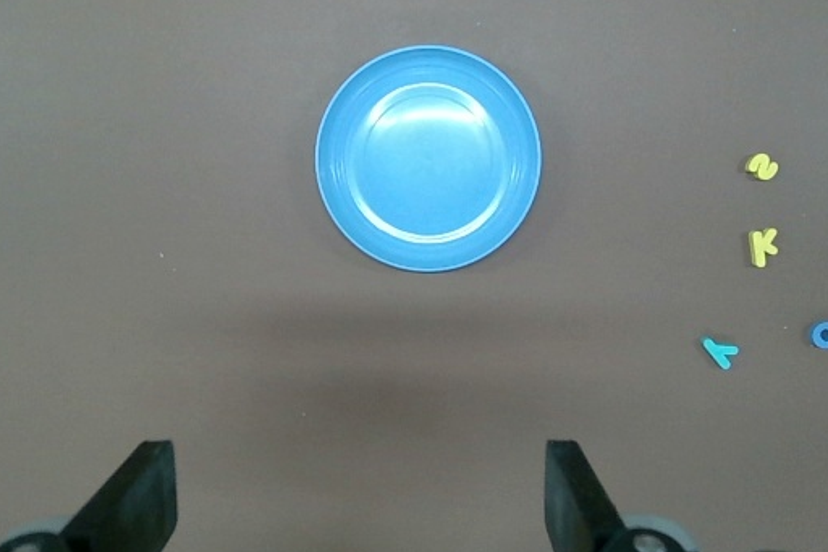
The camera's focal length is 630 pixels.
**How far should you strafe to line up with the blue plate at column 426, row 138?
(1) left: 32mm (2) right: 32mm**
2

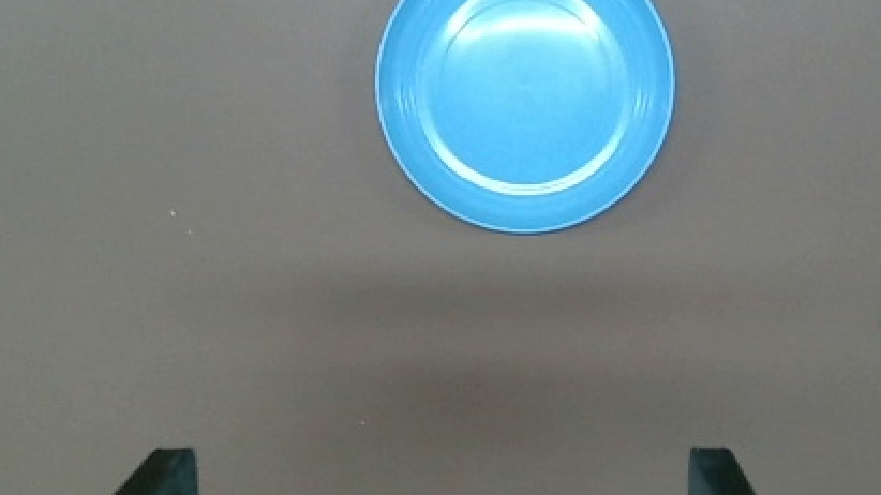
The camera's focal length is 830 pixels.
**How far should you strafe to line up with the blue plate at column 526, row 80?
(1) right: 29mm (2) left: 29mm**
1

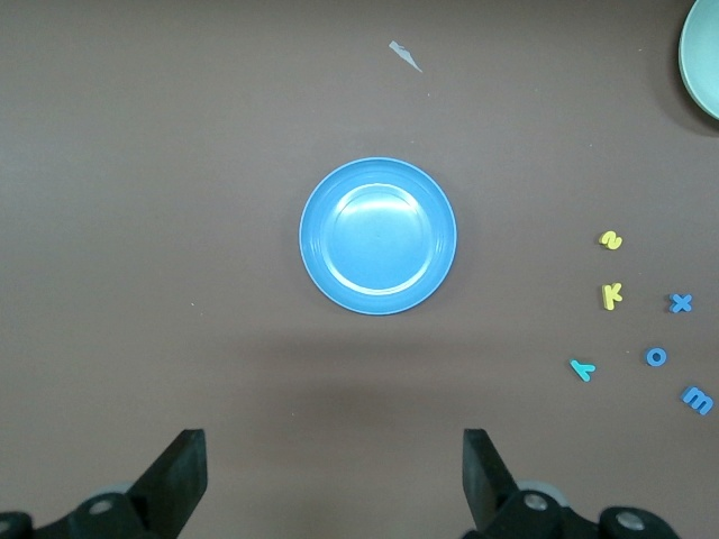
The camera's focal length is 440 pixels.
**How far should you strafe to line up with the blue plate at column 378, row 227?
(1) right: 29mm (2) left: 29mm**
1

